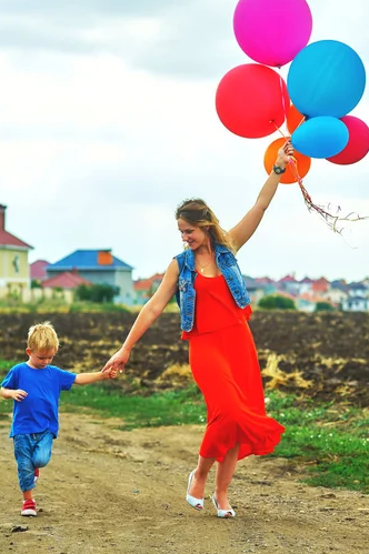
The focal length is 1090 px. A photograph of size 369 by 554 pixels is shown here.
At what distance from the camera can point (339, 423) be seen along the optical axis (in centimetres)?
1335

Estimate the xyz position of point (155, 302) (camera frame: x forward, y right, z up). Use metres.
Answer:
(7.66, -0.21, -0.18)

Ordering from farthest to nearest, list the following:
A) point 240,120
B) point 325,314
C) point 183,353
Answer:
point 325,314
point 183,353
point 240,120

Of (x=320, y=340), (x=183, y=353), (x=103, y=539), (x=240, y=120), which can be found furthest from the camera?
(x=320, y=340)

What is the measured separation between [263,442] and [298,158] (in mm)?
2152

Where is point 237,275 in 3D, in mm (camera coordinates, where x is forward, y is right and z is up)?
(7487, 364, 8)

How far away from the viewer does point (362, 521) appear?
7.65 metres

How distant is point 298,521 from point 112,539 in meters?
1.52

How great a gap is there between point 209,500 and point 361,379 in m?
8.26

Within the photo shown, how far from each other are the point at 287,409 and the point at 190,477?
7174 millimetres

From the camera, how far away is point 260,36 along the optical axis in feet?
26.3

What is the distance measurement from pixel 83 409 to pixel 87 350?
34.5ft

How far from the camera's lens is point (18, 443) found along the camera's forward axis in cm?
771

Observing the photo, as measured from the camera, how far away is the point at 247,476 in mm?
10192

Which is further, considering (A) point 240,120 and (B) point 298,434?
(B) point 298,434

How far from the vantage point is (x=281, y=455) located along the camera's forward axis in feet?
37.1

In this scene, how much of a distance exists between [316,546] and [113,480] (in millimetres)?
3213

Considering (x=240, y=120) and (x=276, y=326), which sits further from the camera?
(x=276, y=326)

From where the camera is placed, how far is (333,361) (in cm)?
1988

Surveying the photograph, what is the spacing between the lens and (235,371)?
7.48 meters

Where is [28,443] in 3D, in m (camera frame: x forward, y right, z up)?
(7.71, -1.11, -1.18)

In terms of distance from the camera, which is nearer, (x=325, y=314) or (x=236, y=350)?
(x=236, y=350)

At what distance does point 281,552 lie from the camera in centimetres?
642
